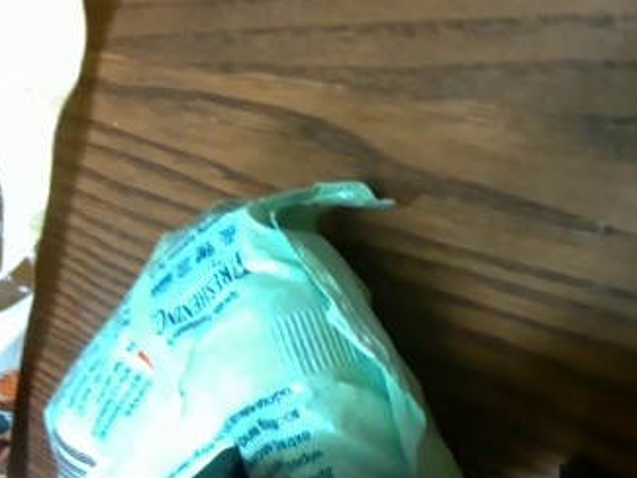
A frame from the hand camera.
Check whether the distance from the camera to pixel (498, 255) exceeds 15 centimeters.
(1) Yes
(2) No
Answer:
2
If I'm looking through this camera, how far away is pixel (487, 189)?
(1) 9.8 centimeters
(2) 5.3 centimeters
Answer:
1
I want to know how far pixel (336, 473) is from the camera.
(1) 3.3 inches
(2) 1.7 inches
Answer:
1
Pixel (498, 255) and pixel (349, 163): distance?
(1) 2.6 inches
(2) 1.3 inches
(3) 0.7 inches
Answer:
2
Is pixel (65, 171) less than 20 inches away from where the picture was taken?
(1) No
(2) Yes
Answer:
2
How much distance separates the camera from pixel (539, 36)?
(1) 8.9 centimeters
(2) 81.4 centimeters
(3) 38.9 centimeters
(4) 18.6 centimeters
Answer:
1
